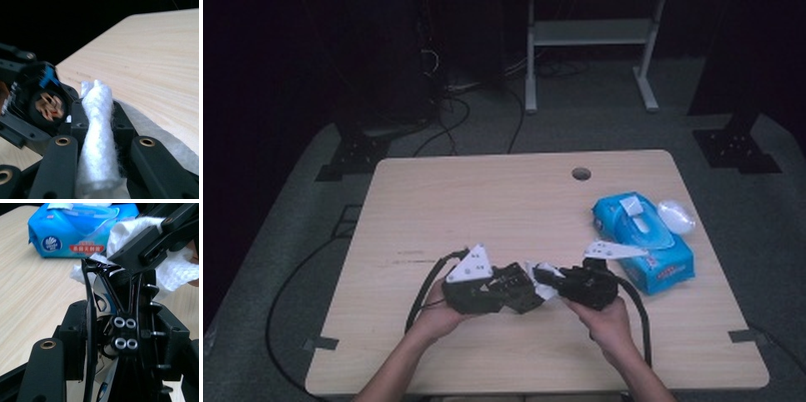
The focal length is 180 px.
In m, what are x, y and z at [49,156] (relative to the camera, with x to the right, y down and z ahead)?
(-0.017, 0.019, 0.059)

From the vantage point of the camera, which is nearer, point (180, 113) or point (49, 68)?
point (49, 68)

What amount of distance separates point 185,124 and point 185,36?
0.232m

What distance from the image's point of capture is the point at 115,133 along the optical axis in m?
0.080

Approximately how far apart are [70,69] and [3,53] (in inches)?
12.18

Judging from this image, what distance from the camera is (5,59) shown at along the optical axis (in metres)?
0.160

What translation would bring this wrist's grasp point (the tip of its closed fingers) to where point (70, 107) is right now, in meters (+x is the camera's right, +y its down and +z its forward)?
(-0.017, 0.000, 0.027)

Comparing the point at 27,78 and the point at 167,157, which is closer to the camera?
the point at 167,157

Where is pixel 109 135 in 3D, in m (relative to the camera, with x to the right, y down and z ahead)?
(0.004, 0.015, 0.078)

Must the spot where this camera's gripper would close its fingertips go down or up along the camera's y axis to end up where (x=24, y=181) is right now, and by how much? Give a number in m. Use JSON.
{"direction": "down", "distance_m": 0.021}

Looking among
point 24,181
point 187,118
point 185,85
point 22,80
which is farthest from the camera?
point 185,85

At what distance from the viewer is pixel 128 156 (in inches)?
3.03

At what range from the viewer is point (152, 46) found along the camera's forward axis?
398 millimetres

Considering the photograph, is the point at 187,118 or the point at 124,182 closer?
the point at 124,182

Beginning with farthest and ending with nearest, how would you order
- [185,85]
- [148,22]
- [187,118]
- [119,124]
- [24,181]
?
[148,22], [185,85], [187,118], [119,124], [24,181]

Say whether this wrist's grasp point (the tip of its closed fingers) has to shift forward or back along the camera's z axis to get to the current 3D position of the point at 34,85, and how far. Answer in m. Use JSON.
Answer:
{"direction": "forward", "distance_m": 0.023}

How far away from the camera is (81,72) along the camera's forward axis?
0.427 metres

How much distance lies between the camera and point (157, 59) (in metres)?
0.355

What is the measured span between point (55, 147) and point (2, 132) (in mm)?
73

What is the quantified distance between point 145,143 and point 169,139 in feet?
0.065

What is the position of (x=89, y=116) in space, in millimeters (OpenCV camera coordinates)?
(-5, 8, 86)

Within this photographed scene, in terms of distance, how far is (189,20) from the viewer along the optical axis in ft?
1.427

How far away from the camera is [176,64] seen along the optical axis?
1.059ft

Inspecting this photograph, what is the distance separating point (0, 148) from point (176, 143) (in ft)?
1.034

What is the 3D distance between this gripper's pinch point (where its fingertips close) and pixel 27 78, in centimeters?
6.3

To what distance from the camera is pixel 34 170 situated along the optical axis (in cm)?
6.4

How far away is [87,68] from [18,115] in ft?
1.052
